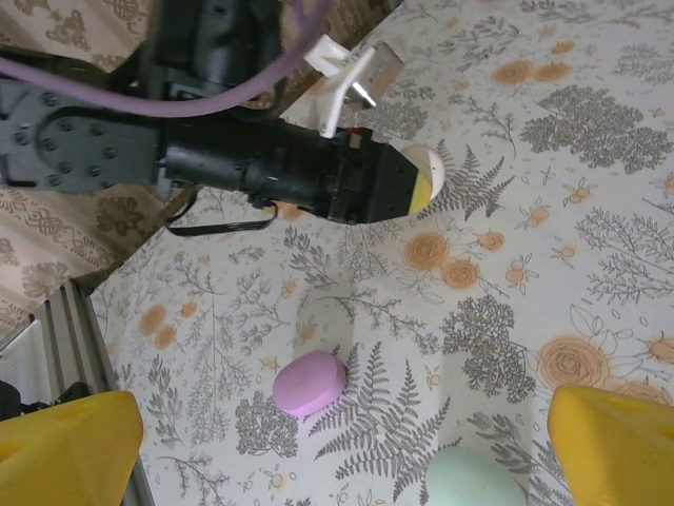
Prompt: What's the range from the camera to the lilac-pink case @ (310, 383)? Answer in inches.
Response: 12.6 inches

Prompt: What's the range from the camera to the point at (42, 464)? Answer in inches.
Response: 2.6 inches

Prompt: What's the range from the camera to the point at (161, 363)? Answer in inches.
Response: 17.3 inches

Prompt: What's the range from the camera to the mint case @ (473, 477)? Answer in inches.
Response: 9.5 inches

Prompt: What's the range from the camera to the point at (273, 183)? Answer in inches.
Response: 10.9 inches

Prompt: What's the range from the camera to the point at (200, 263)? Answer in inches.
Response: 19.9 inches

